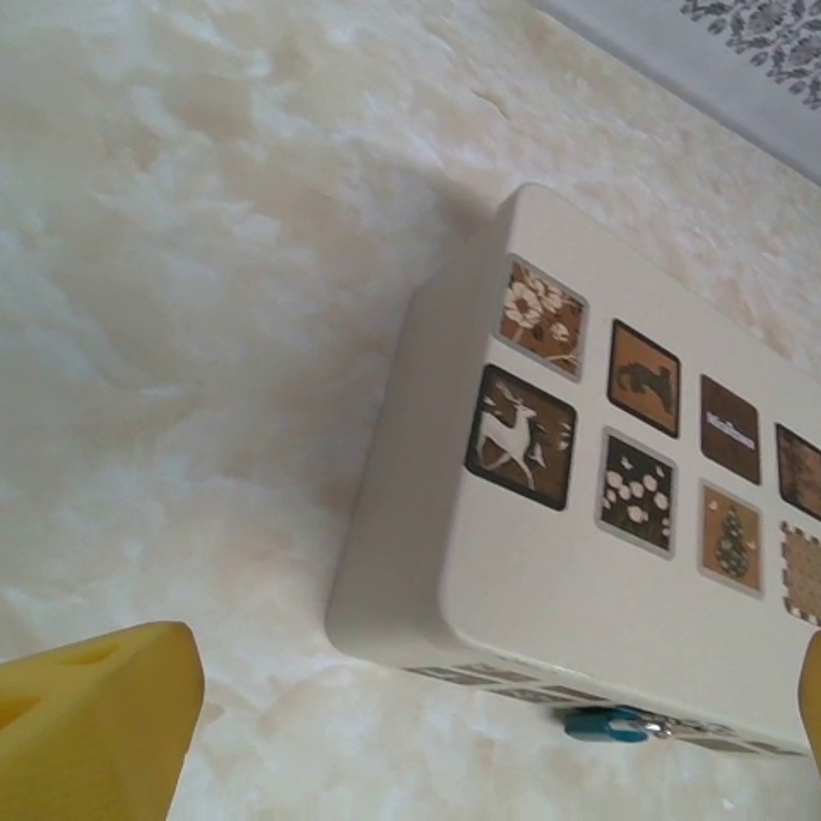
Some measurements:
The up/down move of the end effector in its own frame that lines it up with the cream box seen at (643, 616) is 8 centimetres down.
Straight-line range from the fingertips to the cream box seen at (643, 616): 14 centimetres.
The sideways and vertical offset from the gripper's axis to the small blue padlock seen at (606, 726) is 4 centimetres right and 15 centimetres down.
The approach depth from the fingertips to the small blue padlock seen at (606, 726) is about 11 centimetres.
